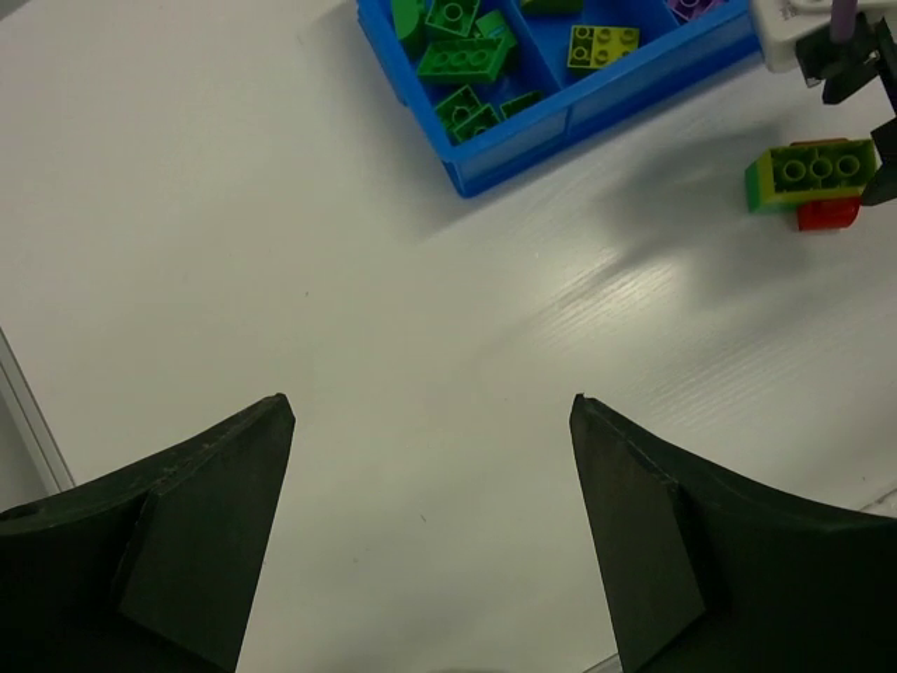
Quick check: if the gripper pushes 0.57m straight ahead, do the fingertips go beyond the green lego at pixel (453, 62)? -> Yes.
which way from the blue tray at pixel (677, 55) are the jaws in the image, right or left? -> Left.
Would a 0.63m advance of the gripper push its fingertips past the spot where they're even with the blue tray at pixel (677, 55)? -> Yes.
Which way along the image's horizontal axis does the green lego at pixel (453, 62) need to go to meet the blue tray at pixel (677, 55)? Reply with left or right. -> Right.
